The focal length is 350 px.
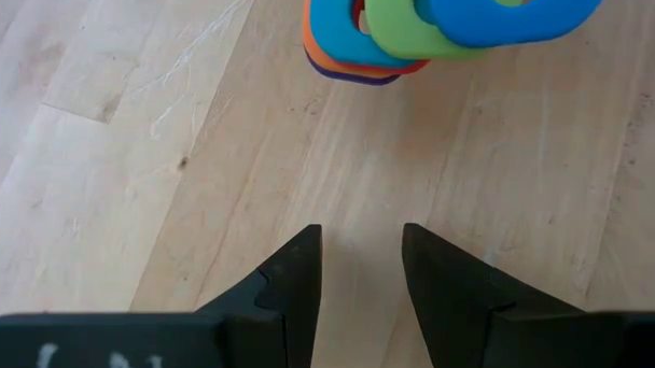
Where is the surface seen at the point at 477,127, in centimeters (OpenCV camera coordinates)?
(4.9, -1.8, 11.2)

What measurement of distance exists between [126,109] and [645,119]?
190 mm

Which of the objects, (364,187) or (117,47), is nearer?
(364,187)

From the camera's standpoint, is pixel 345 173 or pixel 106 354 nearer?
pixel 106 354

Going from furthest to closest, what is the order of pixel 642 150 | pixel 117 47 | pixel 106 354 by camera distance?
pixel 117 47
pixel 642 150
pixel 106 354

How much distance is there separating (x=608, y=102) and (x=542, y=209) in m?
0.038

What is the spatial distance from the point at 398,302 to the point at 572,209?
5.8 centimetres

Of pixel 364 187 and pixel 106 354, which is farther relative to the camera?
pixel 364 187

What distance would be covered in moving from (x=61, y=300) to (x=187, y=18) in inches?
5.14

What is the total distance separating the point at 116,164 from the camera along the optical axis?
0.489 feet

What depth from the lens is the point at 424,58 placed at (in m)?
0.070

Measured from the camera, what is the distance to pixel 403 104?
0.394ft

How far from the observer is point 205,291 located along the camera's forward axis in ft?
0.414

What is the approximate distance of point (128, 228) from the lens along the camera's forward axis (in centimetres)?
14.1

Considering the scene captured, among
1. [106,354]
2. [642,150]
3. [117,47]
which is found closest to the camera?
[106,354]

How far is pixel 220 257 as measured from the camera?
127 mm

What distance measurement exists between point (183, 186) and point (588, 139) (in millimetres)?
140

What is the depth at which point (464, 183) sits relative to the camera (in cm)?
10.9

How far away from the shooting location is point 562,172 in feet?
0.336

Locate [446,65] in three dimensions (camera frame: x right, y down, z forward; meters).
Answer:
(0.041, -0.041, 0.119)

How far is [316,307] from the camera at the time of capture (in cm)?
9.1

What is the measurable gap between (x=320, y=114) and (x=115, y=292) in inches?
4.15

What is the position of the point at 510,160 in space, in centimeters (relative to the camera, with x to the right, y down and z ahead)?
(5.7, -0.7, 10.7)
